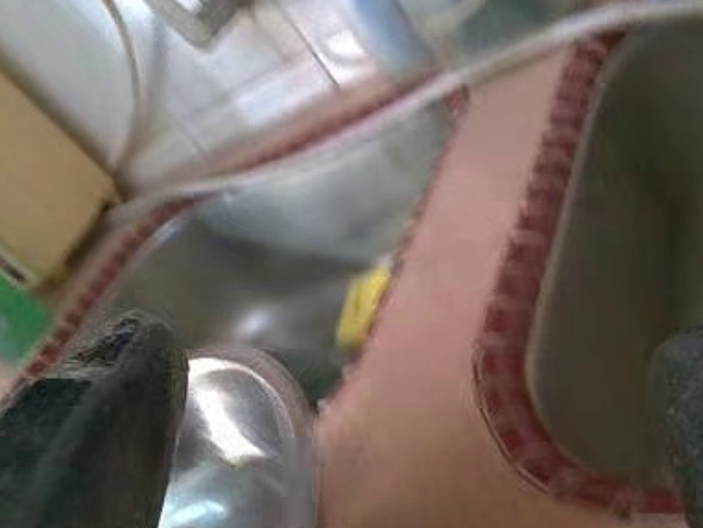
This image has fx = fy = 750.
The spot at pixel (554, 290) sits 30.3 cm from the camera.
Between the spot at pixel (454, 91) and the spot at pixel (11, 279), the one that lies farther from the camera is the spot at pixel (11, 279).
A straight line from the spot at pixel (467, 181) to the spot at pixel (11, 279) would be 49.9 cm long.
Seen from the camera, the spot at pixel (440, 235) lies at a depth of 36.2 cm.
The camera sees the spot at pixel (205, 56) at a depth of 67.2 cm.
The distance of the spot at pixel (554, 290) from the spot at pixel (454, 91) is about 20.8 cm.
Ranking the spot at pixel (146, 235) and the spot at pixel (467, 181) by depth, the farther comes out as the spot at pixel (146, 235).
